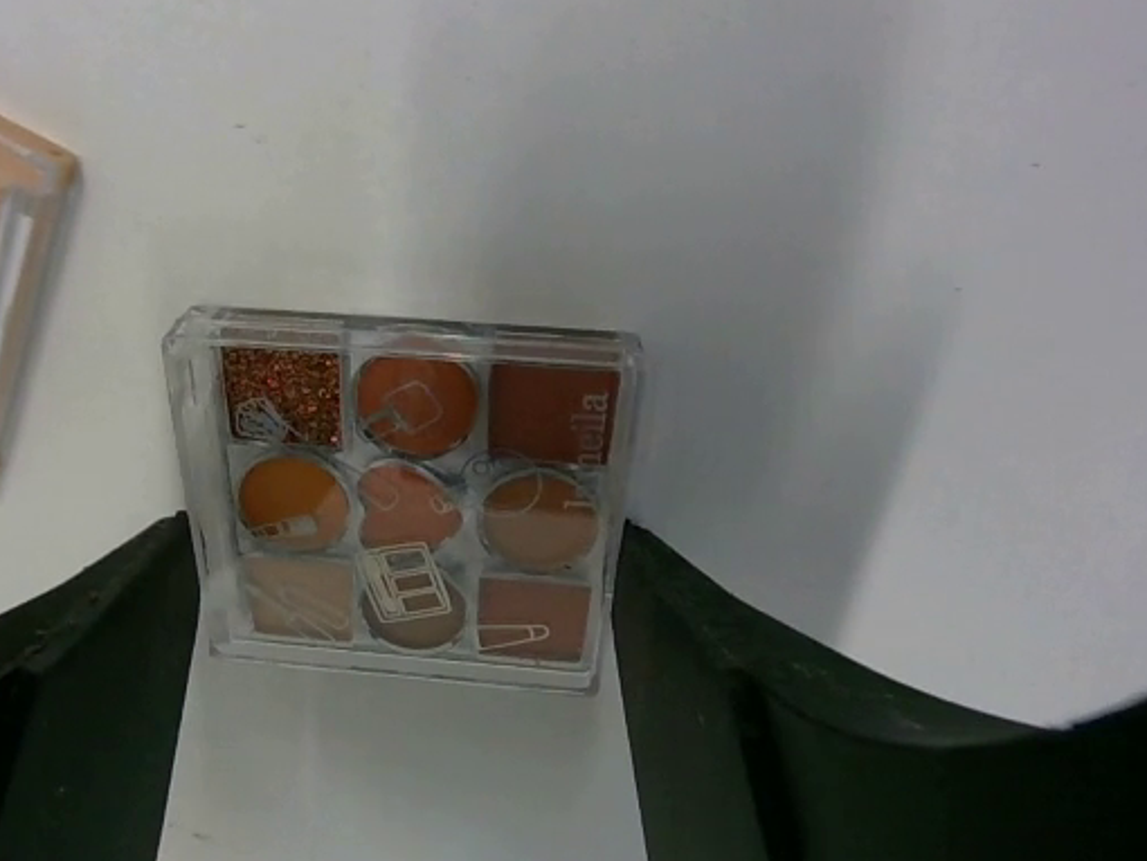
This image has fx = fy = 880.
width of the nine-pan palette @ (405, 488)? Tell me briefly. The real width of the nine-pan palette @ (405, 488) is roughly 7.1 centimetres.
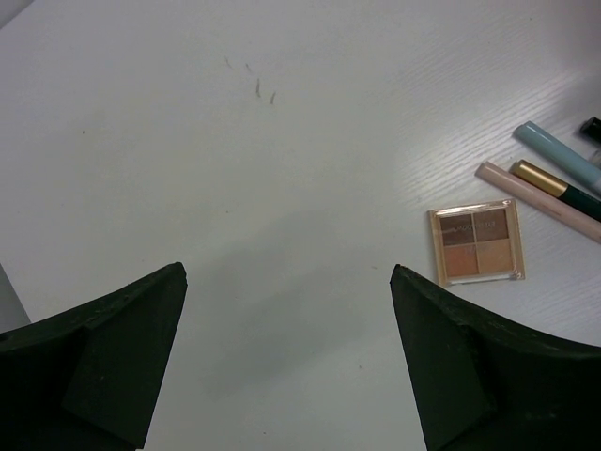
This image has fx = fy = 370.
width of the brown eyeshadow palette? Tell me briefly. The real width of the brown eyeshadow palette is roughly 6.8 centimetres.
